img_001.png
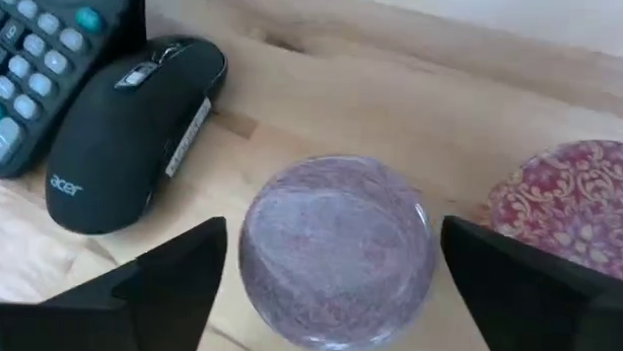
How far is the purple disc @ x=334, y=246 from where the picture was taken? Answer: approximately 0.097 m
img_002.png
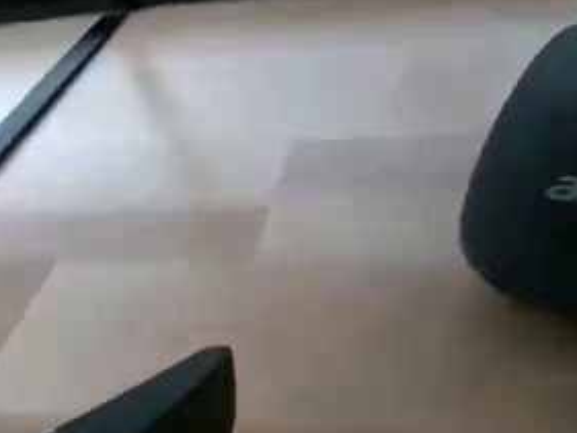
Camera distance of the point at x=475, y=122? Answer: approximately 0.183 m
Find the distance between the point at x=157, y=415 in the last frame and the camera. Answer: approximately 0.079 m
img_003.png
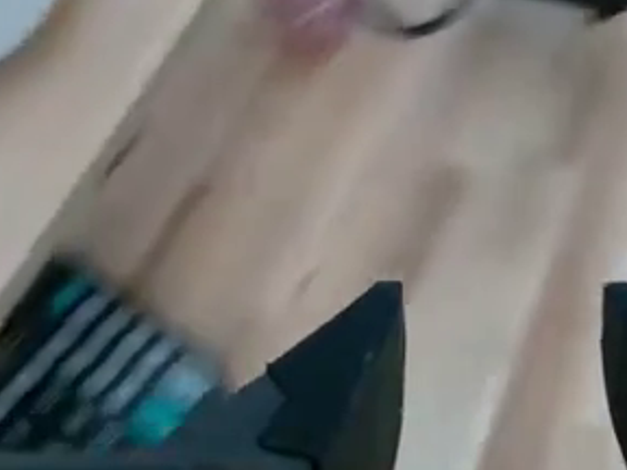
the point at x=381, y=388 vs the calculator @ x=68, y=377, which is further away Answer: the calculator @ x=68, y=377
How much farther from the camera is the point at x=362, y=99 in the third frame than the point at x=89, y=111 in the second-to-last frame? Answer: 0.225 m
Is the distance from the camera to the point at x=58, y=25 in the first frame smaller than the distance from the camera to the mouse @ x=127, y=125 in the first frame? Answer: no
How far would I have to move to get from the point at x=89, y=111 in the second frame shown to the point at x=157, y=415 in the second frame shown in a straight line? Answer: approximately 0.186 m
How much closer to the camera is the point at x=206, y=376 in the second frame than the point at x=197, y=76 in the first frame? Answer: 0.067 m
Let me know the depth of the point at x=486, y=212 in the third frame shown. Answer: approximately 0.431 m
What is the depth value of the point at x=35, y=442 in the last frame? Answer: approximately 0.375 m
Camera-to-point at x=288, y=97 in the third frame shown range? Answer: approximately 0.478 m
